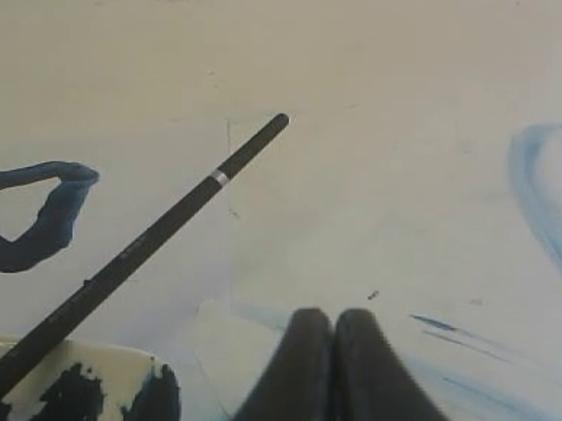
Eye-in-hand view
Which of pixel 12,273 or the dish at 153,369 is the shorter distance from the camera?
The dish at 153,369
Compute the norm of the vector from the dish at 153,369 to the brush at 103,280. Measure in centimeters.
Approximately 5.3 cm
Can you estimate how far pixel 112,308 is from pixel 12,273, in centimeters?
Approximately 6.4 cm
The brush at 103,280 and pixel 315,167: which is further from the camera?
Pixel 315,167
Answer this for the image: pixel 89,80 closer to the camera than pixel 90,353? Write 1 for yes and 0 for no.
0
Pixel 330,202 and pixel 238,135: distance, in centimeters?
Approximately 9.7 cm
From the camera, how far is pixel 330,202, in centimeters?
Approximately 41.1 cm
